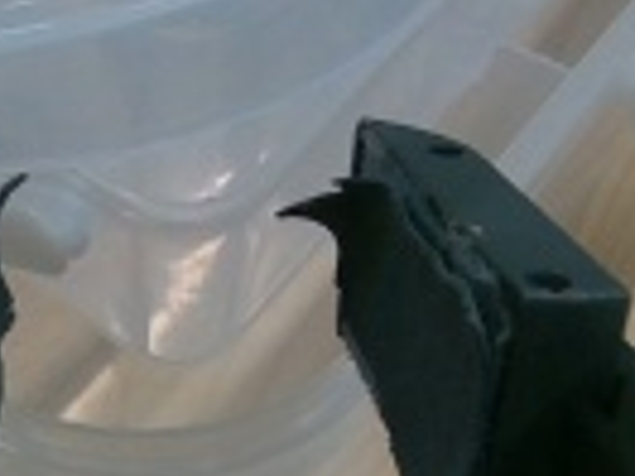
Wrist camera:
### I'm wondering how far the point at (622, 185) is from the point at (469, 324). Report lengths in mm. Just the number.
220

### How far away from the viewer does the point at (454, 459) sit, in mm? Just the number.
90

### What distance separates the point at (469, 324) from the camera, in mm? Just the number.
86

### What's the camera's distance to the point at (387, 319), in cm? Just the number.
10.3

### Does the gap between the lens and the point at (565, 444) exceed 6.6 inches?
no

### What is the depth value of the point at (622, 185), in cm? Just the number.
29.5

